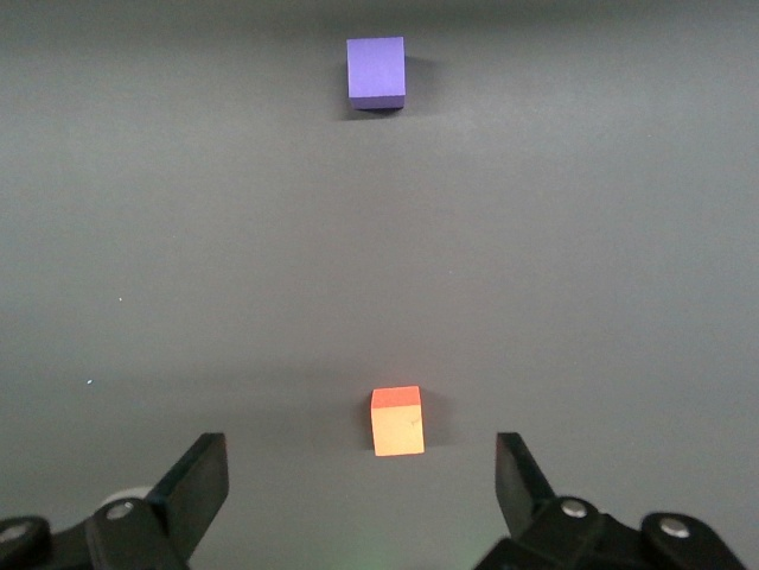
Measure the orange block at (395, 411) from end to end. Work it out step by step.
True span: about 8.1 cm
Edge pixels: (394, 387), (399, 453)
Span in pixels = sqrt((399 - 394)^2 + (453 - 387)^2) = 66 px
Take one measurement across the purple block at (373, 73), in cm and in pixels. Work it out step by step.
True span: about 6.0 cm
Edge pixels: (347, 74), (403, 72)
Span in pixels = sqrt((403 - 347)^2 + (74 - 72)^2) = 56 px
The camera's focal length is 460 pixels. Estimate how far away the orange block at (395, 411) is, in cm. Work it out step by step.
Depth = focal length * true span / span in pixels = 460 * 8.1 / 66 = 56.5 cm
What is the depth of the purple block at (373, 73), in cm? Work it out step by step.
Depth = focal length * true span / span in pixels = 460 * 6.0 / 56 = 49.3 cm
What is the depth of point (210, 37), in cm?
53.9
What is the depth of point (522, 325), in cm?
58.5
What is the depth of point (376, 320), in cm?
58.9
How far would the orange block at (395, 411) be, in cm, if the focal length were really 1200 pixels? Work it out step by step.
Depth = focal length * true span / span in pixels = 1200 * 8.1 / 66 = 147.3 cm
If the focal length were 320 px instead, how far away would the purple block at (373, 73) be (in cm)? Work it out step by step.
Depth = focal length * true span / span in pixels = 320 * 6.0 / 56 = 34.3 cm
